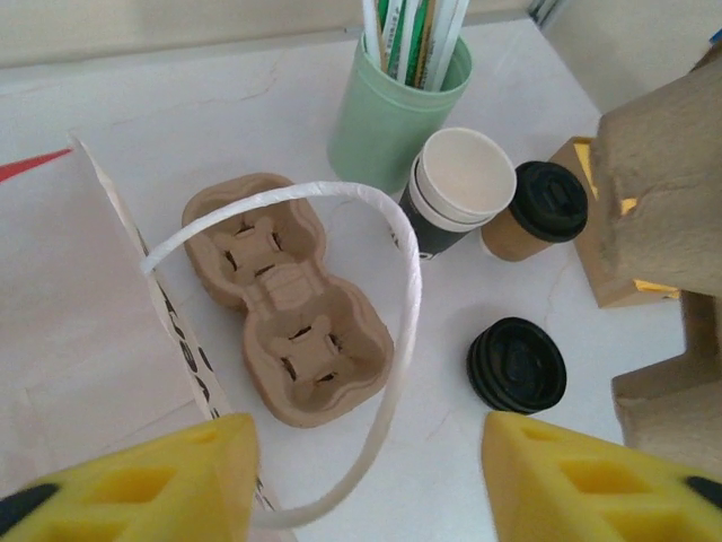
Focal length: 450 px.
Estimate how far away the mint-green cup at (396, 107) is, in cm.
42.4
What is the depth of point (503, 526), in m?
0.082
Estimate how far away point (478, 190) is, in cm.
37.2
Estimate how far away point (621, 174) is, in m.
0.162
